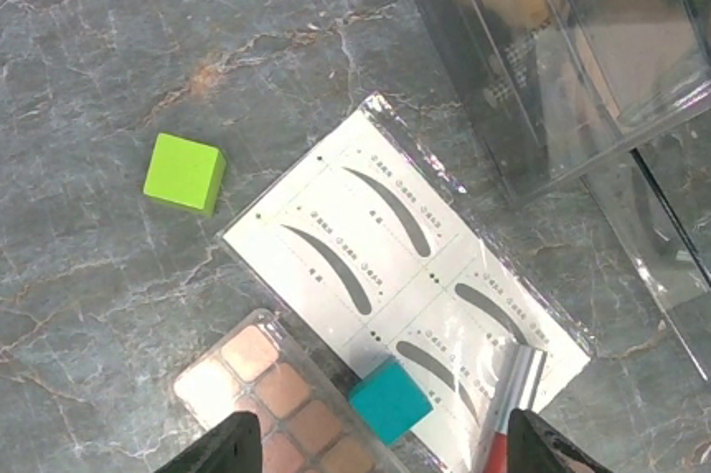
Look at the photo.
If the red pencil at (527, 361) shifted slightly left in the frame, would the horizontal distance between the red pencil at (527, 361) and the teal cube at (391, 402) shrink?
Yes.

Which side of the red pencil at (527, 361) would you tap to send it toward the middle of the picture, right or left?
Right.

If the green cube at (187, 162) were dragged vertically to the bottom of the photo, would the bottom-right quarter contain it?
No.

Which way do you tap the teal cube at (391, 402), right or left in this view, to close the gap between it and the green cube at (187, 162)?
Left.

